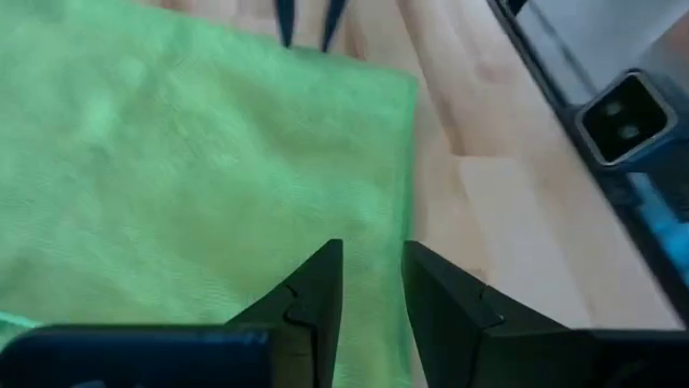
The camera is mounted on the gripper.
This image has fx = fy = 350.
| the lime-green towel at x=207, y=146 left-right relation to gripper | Left |
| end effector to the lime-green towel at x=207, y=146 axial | 7.7 centimetres |
